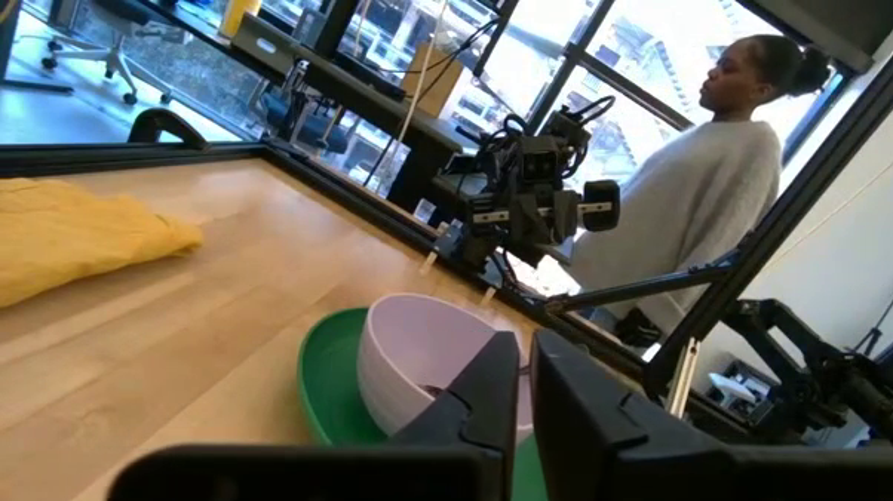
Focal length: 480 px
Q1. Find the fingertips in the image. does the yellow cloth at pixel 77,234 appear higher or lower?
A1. The yellow cloth at pixel 77,234 is higher in the image.

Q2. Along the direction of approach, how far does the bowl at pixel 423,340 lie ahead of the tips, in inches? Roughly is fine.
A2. Roughly 11 in ahead of the tips.

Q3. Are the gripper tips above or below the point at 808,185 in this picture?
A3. The gripper tips appear below the point at 808,185 in the picture.

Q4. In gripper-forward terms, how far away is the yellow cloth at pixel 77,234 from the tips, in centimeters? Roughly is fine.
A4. The yellow cloth at pixel 77,234 is 23 cm ahead.

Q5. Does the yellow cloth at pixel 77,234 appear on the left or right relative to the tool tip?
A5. Easy: left.

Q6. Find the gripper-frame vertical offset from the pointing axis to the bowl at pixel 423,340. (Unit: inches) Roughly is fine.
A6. It's 6 in down.

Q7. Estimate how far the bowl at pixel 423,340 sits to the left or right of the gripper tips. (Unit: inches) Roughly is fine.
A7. Looks like 2 in to the left.

